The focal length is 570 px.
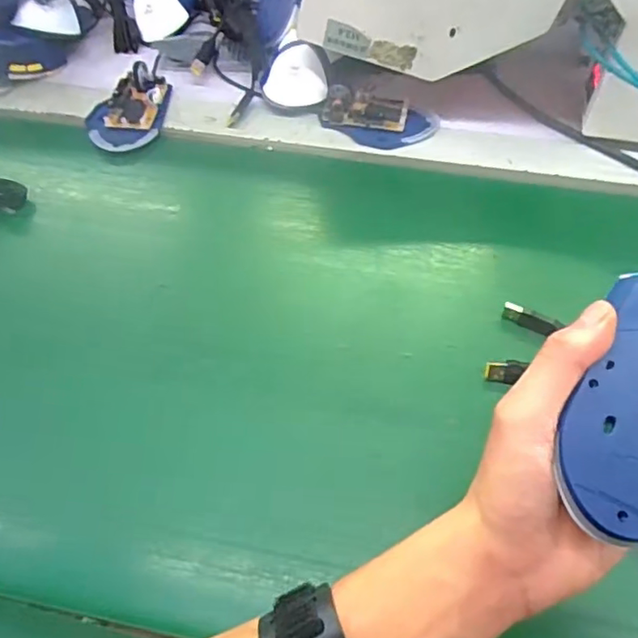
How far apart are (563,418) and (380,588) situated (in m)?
0.11

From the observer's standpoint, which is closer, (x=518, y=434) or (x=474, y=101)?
(x=518, y=434)

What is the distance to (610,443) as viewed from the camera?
23.9cm

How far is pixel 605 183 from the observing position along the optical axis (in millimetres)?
507

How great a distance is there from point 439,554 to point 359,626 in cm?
4.6

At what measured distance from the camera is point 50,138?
0.66 meters

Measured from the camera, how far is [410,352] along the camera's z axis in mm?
423

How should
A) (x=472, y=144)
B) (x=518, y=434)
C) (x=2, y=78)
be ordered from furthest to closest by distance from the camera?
(x=2, y=78) → (x=472, y=144) → (x=518, y=434)

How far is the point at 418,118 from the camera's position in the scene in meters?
0.57

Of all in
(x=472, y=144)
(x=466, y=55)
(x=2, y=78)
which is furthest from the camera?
(x=2, y=78)

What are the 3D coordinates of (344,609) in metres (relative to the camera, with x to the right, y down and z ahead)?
(0.011, 0.126, 0.249)

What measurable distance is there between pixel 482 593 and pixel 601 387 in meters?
0.10

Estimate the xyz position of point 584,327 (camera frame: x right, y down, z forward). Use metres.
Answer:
(0.113, 0.004, 0.245)

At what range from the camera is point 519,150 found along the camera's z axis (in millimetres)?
546

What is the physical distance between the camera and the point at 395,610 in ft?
0.81

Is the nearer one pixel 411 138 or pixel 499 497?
pixel 499 497

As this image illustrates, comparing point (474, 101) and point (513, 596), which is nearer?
point (513, 596)

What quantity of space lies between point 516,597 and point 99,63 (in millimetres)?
680

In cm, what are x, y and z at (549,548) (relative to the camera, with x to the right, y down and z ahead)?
(9.8, 9.7, 24.3)

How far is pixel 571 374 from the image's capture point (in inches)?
9.51

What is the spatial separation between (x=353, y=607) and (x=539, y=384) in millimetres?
125

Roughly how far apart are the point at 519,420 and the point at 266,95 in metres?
0.46

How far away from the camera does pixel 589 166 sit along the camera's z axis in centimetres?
52.1
